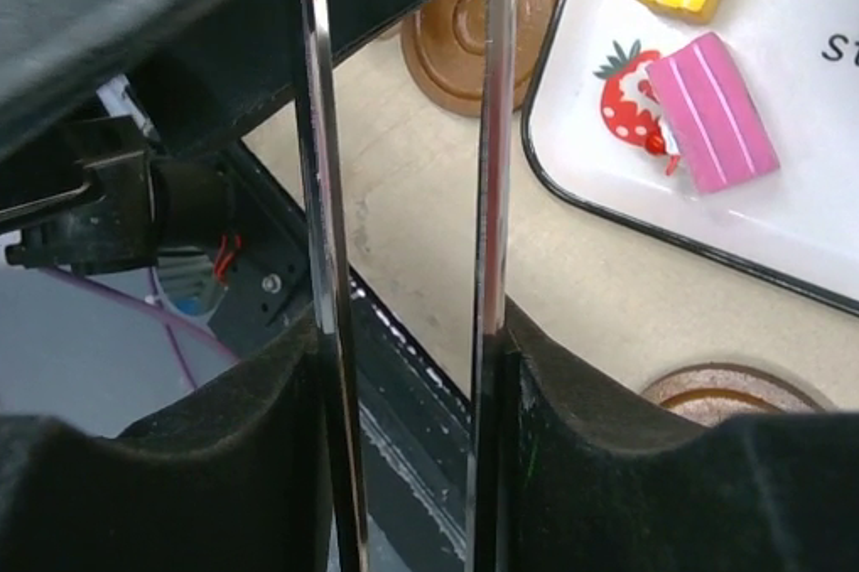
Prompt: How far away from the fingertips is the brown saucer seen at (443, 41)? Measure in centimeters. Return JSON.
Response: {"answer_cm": 26.6}

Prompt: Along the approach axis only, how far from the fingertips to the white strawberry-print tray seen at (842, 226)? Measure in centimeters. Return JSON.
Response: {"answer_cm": 9.9}

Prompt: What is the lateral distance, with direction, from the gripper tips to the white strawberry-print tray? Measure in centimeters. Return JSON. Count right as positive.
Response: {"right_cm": 18.7}

